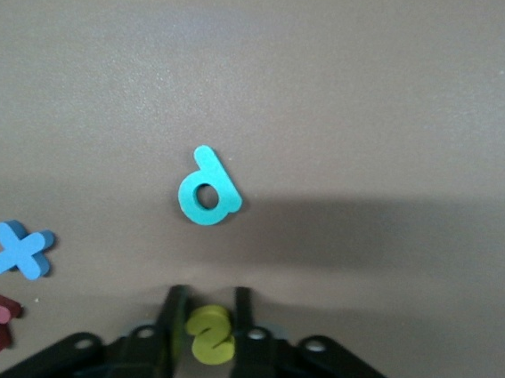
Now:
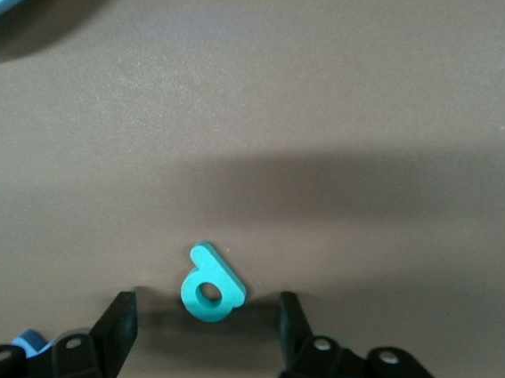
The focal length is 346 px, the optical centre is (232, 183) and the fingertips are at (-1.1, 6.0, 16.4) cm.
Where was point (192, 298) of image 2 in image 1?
[190, 199]
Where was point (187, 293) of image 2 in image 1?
[185, 193]
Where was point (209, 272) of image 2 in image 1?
[210, 173]
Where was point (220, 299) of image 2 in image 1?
[216, 205]
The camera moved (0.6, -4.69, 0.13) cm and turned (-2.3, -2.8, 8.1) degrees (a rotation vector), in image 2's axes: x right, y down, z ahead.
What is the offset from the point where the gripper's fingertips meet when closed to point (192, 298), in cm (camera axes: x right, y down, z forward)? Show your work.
Same point in image 1: (190, 199)
Lens distortion: small
Without the rotation = (190, 199) rotated by (2.3, 2.8, -8.1) degrees = (209, 190)
Disparity in y = 190 - 298 = -108 px
Pixels from centre = 190 - 183 = 7 px
Depth = (focal length * move down - pixels from centre * move ahead) / disparity = (346 * (-4.69) - 7 * 0.13) / (-108) = (-1622.74 - 0.91) / (-108) = -1623.65 / (-108) = 15.0 cm
Right of the camera = (x - centre x) * depth / focal length = (192 - 232) * 15.0 / 346 = -1.7 cm
Down from the camera = (y - centre y) * depth / focal length = (298 - 183) * 15.0 / 346 = 5.0 cm
From the fingertips = (right, down, depth) - fingertips = (-1.7, 5.0, 15.0) - (-1.1, 6.0, 16.4) = (-0.6, -1.0, -1.4) cm
If I closed now, would that point be between the fingertips? maybe
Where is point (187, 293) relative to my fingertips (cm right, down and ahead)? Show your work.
Same point in image 1: (185, 193)
Lens distortion: small
Without the rotation = (185, 193) rotated by (2.3, 2.8, -8.1) degrees = (203, 184)
Disparity in y = 184 - 293 = -109 px
Pixels from centre = 184 - 183 = 1 px
Depth = (focal length * move down - pixels from centre * move ahead) / disparity = (346 * (-4.69) - 1 * 0.13) / (-109) = (-1622.74 - 0.13) / (-109) = -1622.87 / (-109) = 14.9 cm
Right of the camera = (x - centre x) * depth / focal length = (187 - 232) * 14.9 / 346 = -1.9 cm
Down from the camera = (y - centre y) * depth / focal length = (293 - 183) * 14.9 / 346 = 4.7 cm
From the fingertips = (right, down, depth) - fingertips = (-1.9, 4.7, 14.9) - (-1.1, 6.0, 16.4) = (-0.8, -1.3, -1.5) cm
If I closed now, would that point be between the fingertips? maybe
